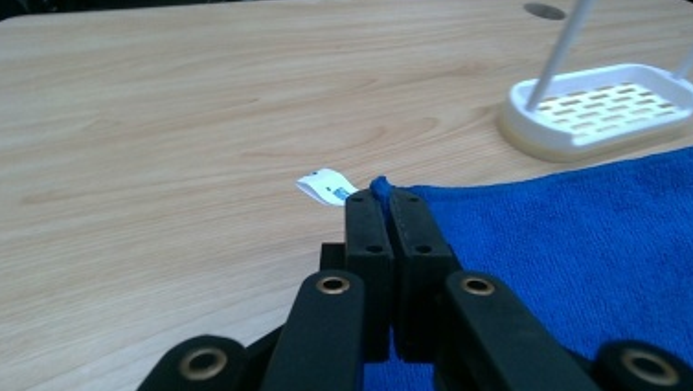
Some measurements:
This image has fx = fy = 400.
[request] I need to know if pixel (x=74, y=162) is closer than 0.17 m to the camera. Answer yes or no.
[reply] no
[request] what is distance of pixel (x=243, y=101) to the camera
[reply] about 28.8 cm
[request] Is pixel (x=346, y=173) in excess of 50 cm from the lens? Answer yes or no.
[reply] no
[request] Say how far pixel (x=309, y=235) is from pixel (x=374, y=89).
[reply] about 15.6 cm
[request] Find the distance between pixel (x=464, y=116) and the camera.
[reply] about 30.2 cm
